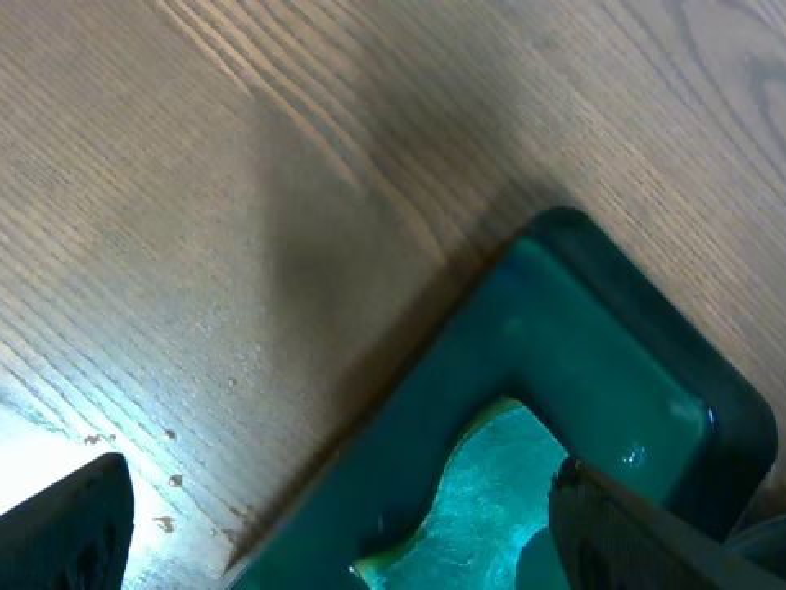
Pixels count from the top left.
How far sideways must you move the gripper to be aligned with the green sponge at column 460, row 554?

2.2 inches to the right.

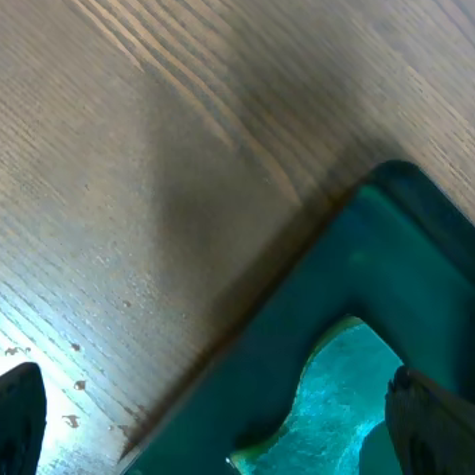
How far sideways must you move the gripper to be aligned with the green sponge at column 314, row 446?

2.2 inches to the right.

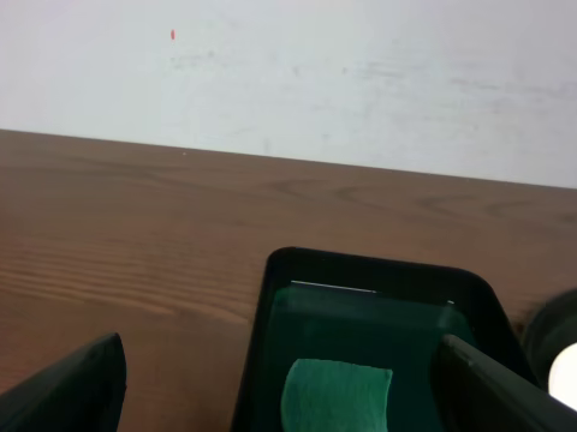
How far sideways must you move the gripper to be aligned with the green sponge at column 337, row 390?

1.4 inches to the right.

